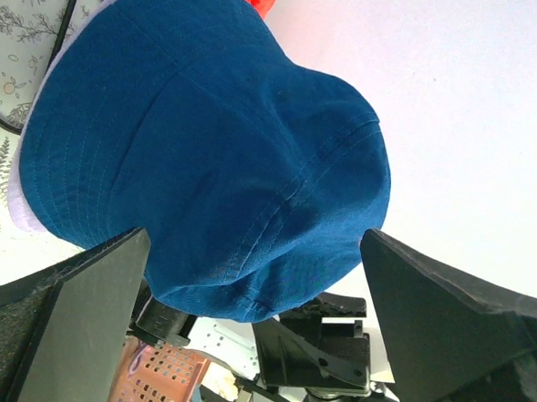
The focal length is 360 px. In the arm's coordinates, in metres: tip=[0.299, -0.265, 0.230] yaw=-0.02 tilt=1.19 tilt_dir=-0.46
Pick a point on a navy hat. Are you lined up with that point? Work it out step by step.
Navy hat: at (178, 126)
Going straight down, the gripper lands at: (234, 223)
Error right in the image: about 0.029 m, ignoring height (the point only appears left of the landing spot because of the viewpoint)
Error up in the image: about 0.005 m
Image right, in the arm's axes = (cos(yaw), sin(yaw)) = (cos(-0.02), sin(-0.02)) = (1.000, -0.020)
Image up, in the arm's axes = (-sin(yaw), cos(yaw)) = (0.020, 1.000)
Move = error right * image right + error up * image up = 0.029 * (1.000, -0.020) + 0.005 * (0.020, 1.000) = (0.029, 0.004) m
New position = tip + move = (0.299, -0.265) + (0.029, 0.004) = (0.328, -0.261) m
Distance to move = sqrt(0.029^2 + 0.004^2) = 0.029 m
Lined up (within 0.02 m)? 0.029 >= 0.02, so no
